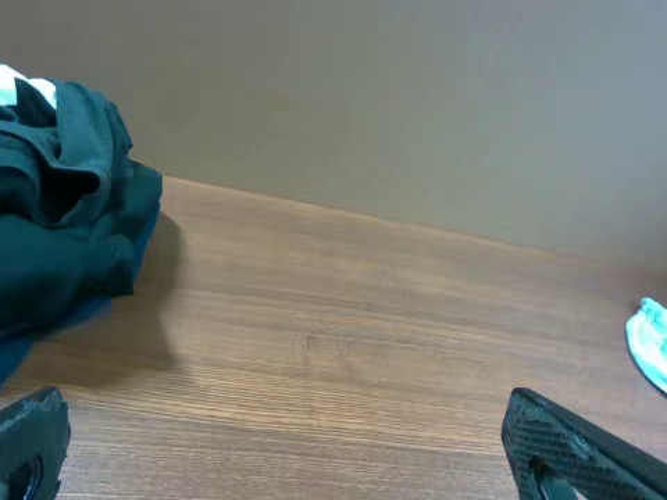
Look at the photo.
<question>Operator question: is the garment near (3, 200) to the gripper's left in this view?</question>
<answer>Yes.</answer>
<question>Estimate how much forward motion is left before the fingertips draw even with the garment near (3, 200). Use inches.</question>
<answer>7.6in.</answer>
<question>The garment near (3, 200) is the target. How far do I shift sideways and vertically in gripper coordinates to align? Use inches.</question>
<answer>7.0in to the left / 0.9in down.</answer>
